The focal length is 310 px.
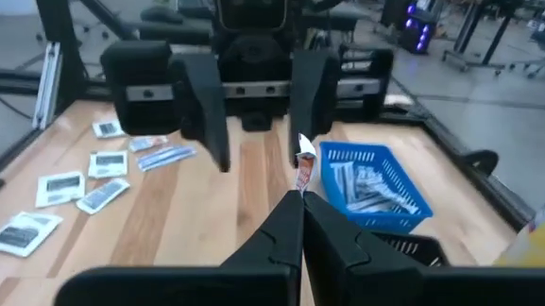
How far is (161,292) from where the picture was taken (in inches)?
1.41

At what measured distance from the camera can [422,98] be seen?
317.2cm

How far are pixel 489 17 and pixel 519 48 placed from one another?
0.619 metres

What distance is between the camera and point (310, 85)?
18.2 centimetres

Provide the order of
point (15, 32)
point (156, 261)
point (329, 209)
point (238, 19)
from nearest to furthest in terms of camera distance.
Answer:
point (329, 209) < point (238, 19) < point (156, 261) < point (15, 32)

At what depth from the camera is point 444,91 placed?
3351mm

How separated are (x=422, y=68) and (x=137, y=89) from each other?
436.6 centimetres

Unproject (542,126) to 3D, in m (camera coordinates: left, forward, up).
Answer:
(-2.564, 2.887, 0.256)

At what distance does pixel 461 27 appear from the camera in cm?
449.1

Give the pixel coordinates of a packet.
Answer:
(304, 163)

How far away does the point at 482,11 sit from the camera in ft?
14.159

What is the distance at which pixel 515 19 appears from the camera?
14.584 ft

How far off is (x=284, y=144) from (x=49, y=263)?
0.378 m

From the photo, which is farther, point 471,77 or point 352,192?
point 471,77

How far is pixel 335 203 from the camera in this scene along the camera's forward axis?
15.68 inches

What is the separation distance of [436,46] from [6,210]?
5.391 meters

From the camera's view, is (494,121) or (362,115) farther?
(494,121)

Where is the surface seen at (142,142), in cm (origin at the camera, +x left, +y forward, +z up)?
(21.6, 50.7, 1.8)
